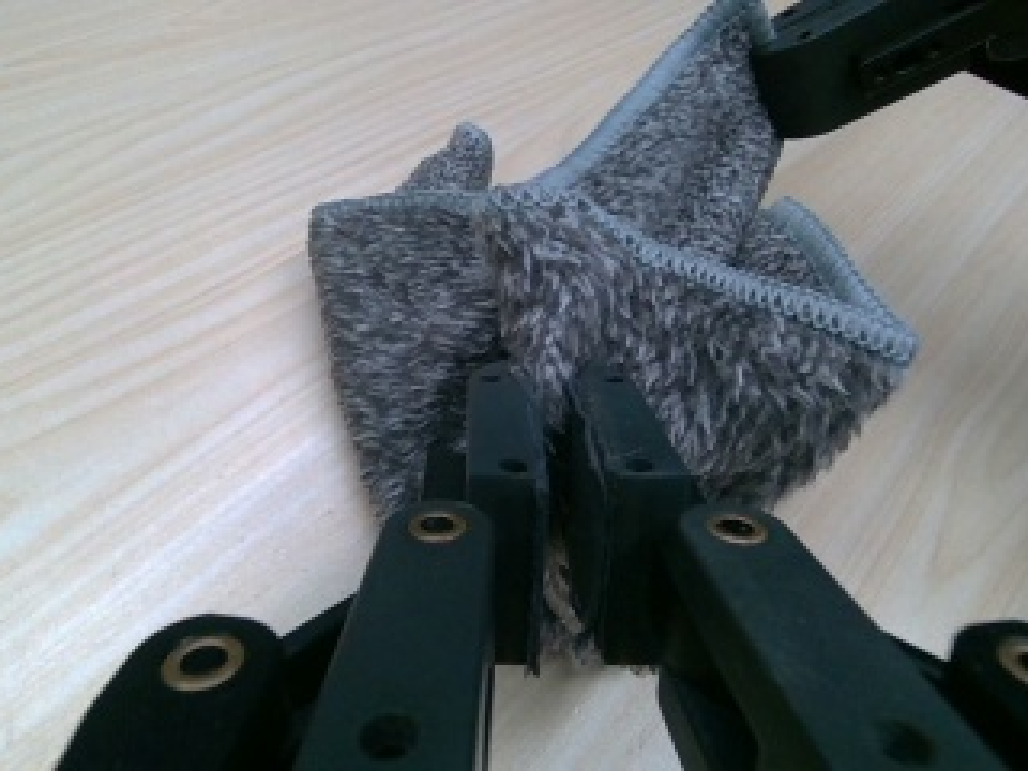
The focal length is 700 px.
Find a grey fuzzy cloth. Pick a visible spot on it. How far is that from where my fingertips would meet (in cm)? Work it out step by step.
Where the fingertips would meet: at (544, 432), depth ≈ 11.4 cm
Grey fuzzy cloth: at (618, 265), depth ≈ 10.9 cm
Ahead = object depth - fingertip depth = 10.9 - 11.4 = -0.5 cm
Right of the fingertips ≈ 1.1 cm
Down from the fingertips ≈ -2.6 cm
Total distance = sqrt(ahead^2 + right^2 + down^2) = sqrt((-0.5)^2 + 1.1^2 + (-2.6)^2) = 2.9 cm
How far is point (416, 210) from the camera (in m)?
0.180
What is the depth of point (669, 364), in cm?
11.5
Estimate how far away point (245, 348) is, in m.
0.207
